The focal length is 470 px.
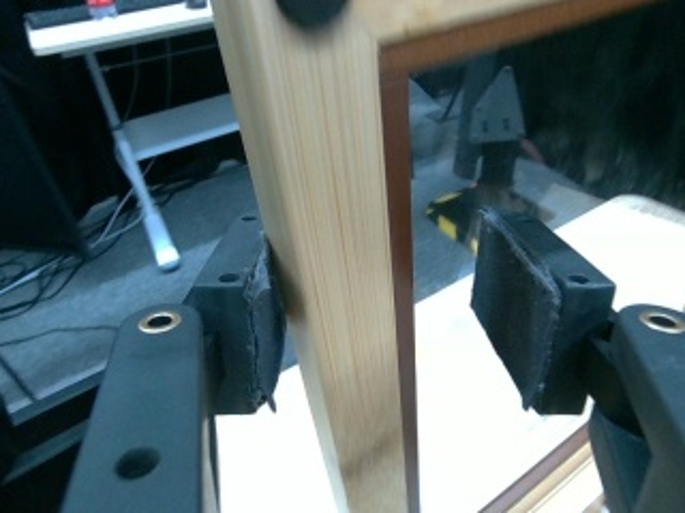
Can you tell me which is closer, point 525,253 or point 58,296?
point 525,253

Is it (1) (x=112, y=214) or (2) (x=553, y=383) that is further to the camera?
(1) (x=112, y=214)

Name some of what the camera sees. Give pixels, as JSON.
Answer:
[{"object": "lid", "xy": [326, 214]}]

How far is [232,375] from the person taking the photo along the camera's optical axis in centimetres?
8.3

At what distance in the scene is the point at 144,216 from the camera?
1.785 m

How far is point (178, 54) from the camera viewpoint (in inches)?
68.29

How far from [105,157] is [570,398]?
200.3cm

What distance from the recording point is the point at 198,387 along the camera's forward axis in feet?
0.199

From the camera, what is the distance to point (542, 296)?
78 millimetres

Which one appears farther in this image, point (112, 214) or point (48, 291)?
point (112, 214)

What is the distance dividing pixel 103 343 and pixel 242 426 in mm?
1178

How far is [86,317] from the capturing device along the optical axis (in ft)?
4.693

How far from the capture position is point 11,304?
4.944ft

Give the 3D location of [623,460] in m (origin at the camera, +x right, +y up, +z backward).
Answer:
(0.040, -0.029, -0.064)

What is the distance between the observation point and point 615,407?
0.069m

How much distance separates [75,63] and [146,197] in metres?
0.493

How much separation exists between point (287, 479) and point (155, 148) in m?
1.670

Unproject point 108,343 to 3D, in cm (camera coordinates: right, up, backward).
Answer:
(-67.1, -24.8, -133.7)
